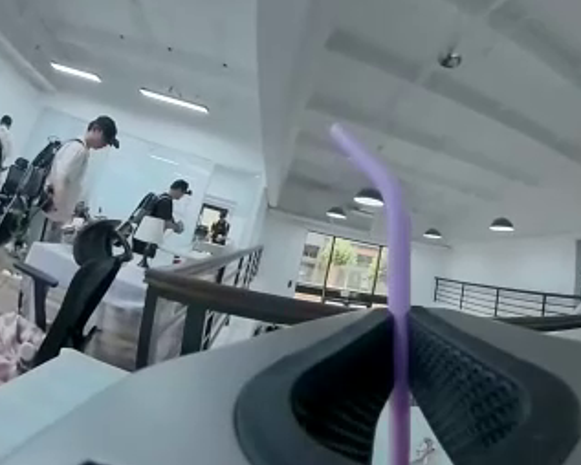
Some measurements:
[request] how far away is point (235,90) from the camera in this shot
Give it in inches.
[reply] 194.9
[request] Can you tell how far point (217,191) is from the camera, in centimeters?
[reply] 561.4
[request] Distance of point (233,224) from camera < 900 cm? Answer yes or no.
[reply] Yes
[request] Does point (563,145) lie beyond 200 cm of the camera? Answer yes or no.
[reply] Yes
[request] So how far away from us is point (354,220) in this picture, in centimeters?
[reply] 726.3
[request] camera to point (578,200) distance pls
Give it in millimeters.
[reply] 3466
